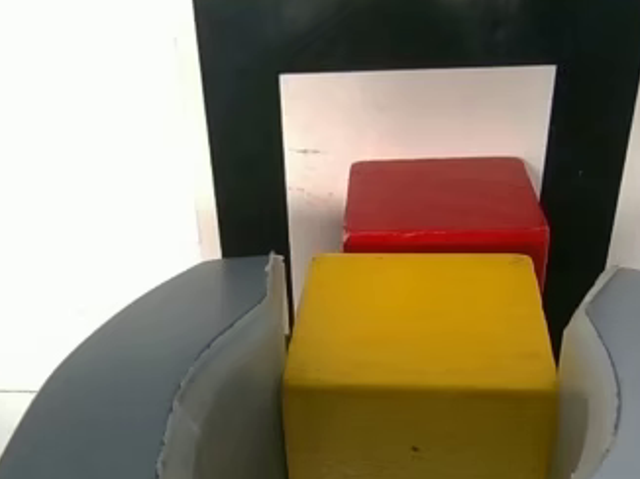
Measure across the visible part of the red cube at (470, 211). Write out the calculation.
Actual size ≈ 4.3 cm
Edge pixels: (347, 191), (547, 224)
Size in the image = √((547 - 347)² + (224 - 191)²) = 203 px
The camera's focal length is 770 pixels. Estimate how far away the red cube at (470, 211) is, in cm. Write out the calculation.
Depth = focal length · actual size / size in the image = 770 · 4.3 / 203 = 16.3 cm
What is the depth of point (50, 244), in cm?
20.5
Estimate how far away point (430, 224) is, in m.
0.153
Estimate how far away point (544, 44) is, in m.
0.165
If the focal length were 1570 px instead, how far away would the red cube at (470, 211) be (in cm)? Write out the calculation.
Depth = focal length · actual size / size in the image = 1570 · 4.3 / 203 = 33.3 cm
